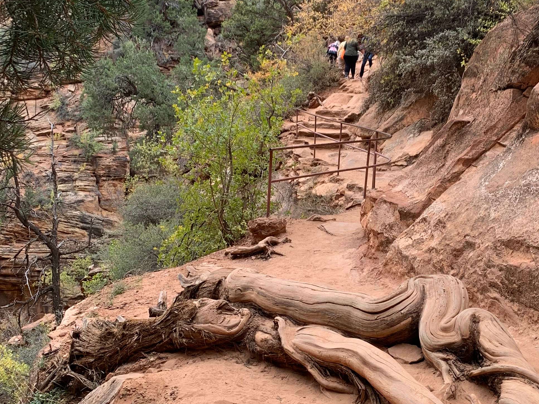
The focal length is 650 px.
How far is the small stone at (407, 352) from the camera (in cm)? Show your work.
Edge pixels: (389, 354), (422, 351)
True span ≈ 29.1 cm
Span in the image = √((422 − 389)² + (354 − 351)²) = 33 px
Distance from the camera = focal length × true span / span in the image = 650 × 29.1 / 33 = 573.2 cm
